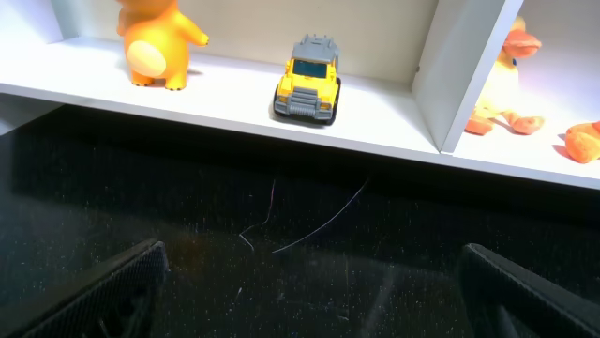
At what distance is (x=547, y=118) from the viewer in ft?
1.272

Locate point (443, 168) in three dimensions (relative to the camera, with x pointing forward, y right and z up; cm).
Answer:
(43.3, 21.5, 0.1)

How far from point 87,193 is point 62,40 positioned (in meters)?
0.284

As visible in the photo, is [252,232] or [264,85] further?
[264,85]

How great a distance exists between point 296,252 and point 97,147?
0.302 meters

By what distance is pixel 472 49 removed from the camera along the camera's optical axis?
25.7 centimetres

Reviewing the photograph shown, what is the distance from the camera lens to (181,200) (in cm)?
33.3

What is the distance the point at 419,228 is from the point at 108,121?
0.453 m

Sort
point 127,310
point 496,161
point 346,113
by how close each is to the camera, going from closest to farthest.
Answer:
point 127,310
point 496,161
point 346,113

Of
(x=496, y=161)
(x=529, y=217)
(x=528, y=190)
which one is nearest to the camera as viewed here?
(x=496, y=161)

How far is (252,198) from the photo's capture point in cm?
34.6

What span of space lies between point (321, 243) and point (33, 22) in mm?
486

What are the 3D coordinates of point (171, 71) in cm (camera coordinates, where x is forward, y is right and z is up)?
(33.0, -13.4, 10.6)

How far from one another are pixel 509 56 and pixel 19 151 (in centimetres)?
58.1

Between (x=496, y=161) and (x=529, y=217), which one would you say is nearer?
(x=496, y=161)

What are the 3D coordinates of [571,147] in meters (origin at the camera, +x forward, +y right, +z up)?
(0.304, 0.281, 0.022)

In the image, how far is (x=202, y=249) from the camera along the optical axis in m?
0.283

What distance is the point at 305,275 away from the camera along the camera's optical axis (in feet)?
0.886

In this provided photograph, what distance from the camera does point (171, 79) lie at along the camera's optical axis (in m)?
0.337

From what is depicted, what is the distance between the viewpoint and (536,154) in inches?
12.03

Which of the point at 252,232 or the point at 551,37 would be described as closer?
the point at 252,232

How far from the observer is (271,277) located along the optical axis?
0.266 m

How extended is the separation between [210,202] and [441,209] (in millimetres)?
269
